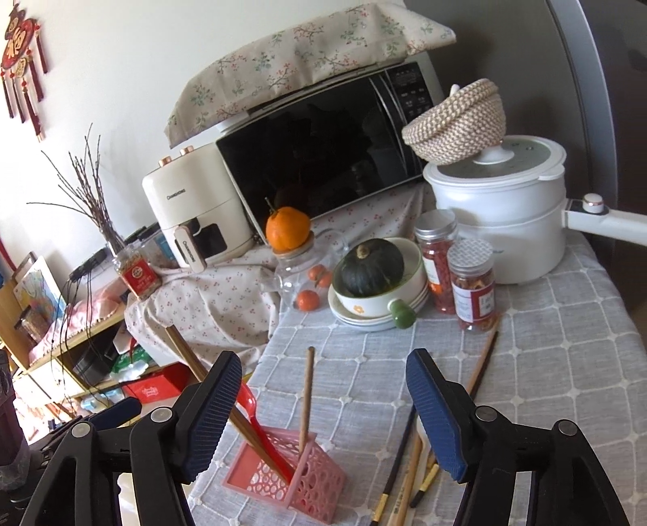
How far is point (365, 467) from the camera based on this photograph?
27.9cm

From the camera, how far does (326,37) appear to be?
17.22 inches

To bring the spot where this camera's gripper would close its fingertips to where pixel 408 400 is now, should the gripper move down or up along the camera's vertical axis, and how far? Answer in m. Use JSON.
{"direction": "down", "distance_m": 0.121}

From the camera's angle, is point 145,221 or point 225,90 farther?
point 145,221

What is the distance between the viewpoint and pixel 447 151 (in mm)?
374

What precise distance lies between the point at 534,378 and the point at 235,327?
671mm

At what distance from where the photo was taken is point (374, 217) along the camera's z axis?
68.6cm

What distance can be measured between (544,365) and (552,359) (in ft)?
0.05

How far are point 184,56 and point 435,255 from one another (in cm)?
91.6

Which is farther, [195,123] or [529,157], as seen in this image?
[195,123]

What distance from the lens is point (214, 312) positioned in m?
0.71

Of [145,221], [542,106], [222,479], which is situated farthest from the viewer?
[145,221]

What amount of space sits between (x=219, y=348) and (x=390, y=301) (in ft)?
1.76

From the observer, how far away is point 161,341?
2.356 ft

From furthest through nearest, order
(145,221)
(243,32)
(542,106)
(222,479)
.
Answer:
(145,221)
(243,32)
(542,106)
(222,479)

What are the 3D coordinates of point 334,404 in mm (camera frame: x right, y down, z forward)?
(13, 177, 371)

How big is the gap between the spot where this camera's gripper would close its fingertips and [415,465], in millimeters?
225

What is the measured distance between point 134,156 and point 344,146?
0.72m

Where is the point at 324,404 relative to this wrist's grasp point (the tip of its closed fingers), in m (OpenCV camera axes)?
(-0.001, 0.142, 0.249)

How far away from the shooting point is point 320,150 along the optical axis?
572 mm

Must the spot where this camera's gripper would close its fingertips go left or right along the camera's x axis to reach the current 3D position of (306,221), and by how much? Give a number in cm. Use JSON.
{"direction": "left", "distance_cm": 3.3}

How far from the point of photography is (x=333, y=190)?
61.8 cm

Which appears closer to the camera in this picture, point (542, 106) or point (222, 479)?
point (222, 479)

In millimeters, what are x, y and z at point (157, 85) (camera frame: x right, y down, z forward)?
(-532, -591, 698)

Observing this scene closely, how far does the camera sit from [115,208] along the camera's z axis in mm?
876

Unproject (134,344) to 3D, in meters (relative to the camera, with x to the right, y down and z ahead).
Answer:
(-0.622, 0.238, 0.813)

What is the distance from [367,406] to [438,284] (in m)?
0.19
